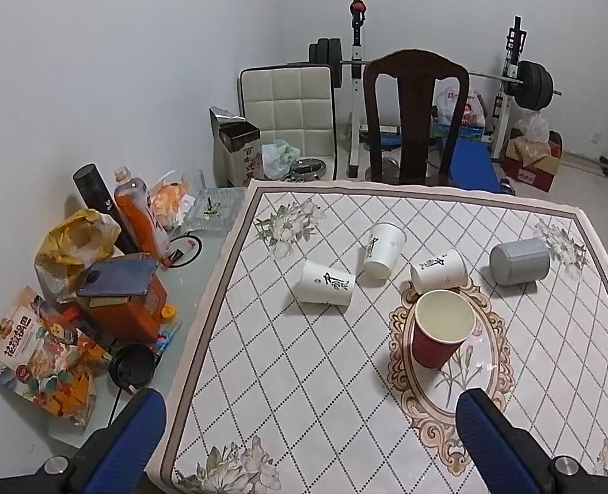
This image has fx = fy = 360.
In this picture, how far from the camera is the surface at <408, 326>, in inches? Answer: 22.4 inches
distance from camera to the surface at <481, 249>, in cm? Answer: 67.9 centimeters
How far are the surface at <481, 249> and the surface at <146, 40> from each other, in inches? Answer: 37.6 inches
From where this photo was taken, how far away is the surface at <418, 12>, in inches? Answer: 71.0 inches
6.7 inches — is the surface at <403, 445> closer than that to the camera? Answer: no
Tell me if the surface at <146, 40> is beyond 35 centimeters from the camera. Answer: yes
